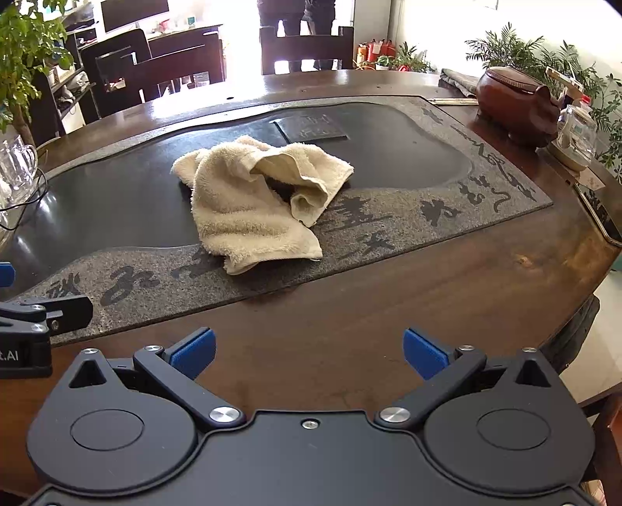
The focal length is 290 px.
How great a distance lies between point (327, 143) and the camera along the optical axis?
0.394m

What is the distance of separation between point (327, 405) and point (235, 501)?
0.157 m

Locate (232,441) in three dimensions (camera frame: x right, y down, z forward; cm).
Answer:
(-1.5, 3.6, 4.7)

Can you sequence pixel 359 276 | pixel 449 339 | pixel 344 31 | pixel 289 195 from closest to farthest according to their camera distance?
pixel 449 339, pixel 359 276, pixel 289 195, pixel 344 31

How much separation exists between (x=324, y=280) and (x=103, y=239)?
0.817 ft

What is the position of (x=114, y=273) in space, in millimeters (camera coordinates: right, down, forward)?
(-189, 15, 235)

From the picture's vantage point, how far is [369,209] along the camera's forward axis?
298 mm

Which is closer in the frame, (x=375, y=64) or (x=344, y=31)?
(x=344, y=31)

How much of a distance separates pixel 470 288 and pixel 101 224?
1.343ft

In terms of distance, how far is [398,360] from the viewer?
0.648ft

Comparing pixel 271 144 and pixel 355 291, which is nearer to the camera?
pixel 355 291

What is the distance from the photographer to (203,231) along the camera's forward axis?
24.6 centimetres

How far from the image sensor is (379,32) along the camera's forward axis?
2.679 metres

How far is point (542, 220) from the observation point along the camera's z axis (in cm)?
31.2

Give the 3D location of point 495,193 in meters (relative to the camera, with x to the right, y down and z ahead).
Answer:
(0.255, -0.090, 0.336)

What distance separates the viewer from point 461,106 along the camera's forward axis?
0.565 meters

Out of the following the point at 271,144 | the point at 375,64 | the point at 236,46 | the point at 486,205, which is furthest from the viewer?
the point at 375,64

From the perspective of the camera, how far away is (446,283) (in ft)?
0.792

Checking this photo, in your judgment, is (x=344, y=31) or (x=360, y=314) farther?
(x=344, y=31)

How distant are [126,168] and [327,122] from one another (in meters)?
0.327

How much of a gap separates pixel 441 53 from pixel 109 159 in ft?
10.371

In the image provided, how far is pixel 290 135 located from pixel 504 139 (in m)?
0.446

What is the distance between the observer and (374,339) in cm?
20.8
